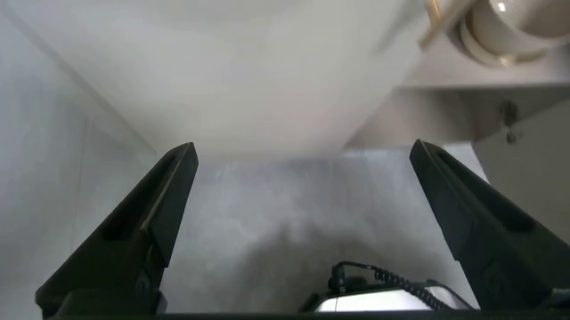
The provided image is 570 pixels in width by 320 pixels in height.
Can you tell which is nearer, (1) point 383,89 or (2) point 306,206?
(1) point 383,89

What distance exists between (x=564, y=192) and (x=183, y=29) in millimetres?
703

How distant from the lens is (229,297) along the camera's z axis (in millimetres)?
678

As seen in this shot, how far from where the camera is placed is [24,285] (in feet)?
0.869

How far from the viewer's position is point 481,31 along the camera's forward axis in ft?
1.393

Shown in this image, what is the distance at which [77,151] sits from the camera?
13.57 inches

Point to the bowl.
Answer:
(511, 21)

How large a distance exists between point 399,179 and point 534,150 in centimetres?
30.1

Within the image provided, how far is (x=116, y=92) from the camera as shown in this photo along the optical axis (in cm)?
33.5

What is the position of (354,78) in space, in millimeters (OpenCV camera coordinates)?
(87, -105, 363)

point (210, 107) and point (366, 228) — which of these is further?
point (366, 228)

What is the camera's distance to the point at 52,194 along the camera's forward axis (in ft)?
1.002

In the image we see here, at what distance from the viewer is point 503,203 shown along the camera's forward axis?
0.302 ft

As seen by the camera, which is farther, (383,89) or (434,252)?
(434,252)

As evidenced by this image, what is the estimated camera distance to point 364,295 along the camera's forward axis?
0.498 m

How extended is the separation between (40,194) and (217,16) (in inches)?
9.75

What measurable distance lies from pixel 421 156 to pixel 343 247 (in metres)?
0.659

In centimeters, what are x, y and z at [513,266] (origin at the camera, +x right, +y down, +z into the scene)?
(5.9, 2.7, 7.5)
